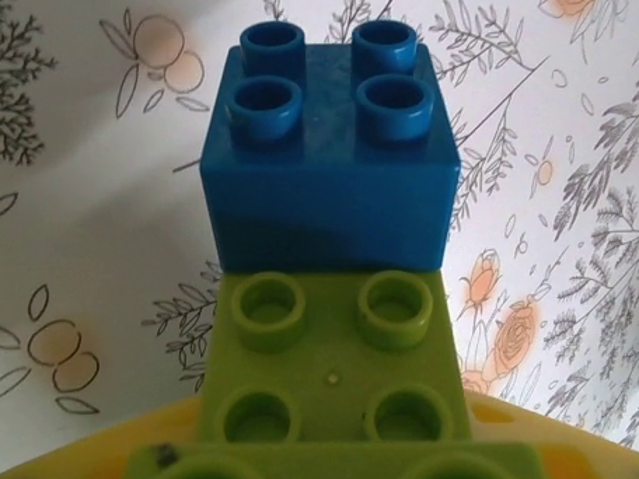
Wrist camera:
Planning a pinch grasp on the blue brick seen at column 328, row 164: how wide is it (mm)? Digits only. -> 31
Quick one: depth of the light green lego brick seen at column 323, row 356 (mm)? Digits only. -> 68
